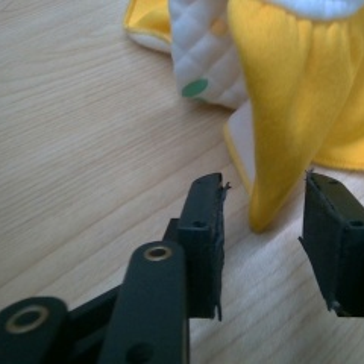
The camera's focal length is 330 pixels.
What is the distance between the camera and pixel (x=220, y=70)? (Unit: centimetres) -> 13.0
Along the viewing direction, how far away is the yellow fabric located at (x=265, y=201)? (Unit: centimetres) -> 9.2
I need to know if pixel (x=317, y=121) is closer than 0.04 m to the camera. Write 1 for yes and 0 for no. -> 0
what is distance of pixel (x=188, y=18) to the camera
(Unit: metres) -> 0.116
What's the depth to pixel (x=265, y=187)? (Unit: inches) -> 3.5
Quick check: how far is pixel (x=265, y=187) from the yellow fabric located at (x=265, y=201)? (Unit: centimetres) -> 0.5
